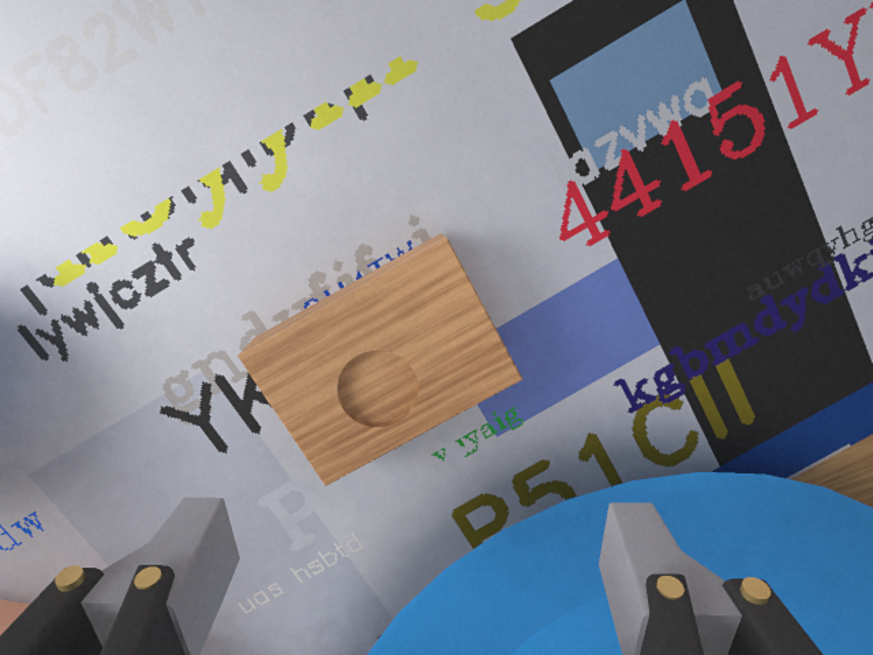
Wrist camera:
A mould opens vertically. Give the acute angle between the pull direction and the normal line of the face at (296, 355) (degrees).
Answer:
0
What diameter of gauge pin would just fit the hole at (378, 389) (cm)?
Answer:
2.5
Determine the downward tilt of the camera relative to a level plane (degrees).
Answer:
76
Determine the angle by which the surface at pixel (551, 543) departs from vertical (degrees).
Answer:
73
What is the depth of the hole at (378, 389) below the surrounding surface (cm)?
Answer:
0.4
